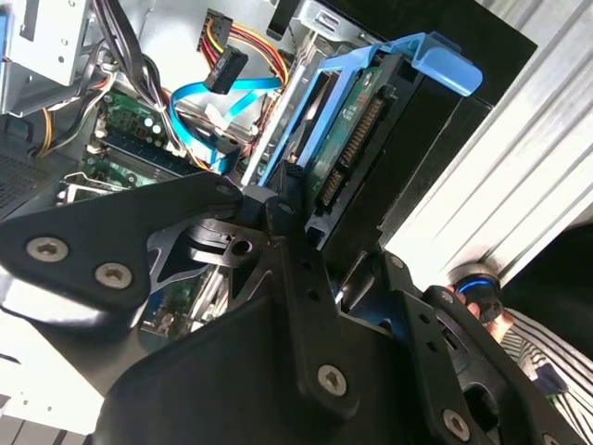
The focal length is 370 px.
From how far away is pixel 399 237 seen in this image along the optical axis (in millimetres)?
457

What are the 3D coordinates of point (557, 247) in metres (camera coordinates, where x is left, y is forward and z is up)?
(-0.404, 0.560, -0.040)

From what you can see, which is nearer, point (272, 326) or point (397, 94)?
point (272, 326)

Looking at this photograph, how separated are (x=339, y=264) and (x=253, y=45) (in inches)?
7.39

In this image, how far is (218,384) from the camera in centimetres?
6.1

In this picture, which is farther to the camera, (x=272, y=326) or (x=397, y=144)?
(x=397, y=144)

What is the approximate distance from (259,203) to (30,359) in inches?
2.79

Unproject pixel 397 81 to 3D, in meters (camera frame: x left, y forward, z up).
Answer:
(-0.029, 0.105, 0.040)

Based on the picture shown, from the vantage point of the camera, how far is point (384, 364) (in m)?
0.08

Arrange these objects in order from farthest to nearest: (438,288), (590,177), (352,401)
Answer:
(590,177)
(438,288)
(352,401)

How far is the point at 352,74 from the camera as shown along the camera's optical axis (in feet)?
0.46

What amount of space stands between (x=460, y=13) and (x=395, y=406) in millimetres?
187

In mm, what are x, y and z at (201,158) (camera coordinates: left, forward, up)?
(50, 196, 33)

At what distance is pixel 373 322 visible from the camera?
108 millimetres

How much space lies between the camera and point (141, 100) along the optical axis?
0.36 m

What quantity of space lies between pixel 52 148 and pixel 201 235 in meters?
0.35

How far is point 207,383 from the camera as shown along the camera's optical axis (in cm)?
6.1

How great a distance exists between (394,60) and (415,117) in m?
0.02

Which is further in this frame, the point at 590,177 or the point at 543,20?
the point at 590,177

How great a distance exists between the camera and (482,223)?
1.467 feet

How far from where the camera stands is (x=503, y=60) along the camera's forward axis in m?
0.19

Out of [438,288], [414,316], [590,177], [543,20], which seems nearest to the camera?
[414,316]

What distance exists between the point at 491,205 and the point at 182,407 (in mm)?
457
